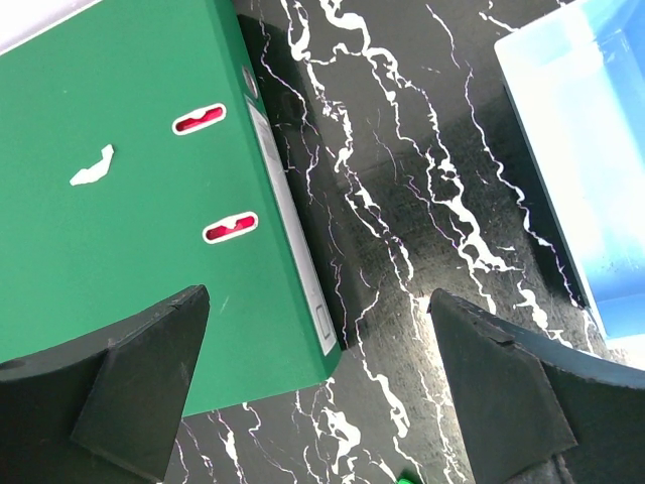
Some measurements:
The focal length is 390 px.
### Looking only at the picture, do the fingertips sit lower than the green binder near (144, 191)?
Yes.

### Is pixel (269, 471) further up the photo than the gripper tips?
No.

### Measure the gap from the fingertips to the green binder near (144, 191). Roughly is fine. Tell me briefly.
The separation between the fingertips and the green binder near (144, 191) measures 19 centimeters.

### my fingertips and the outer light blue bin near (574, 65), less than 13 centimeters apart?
No.

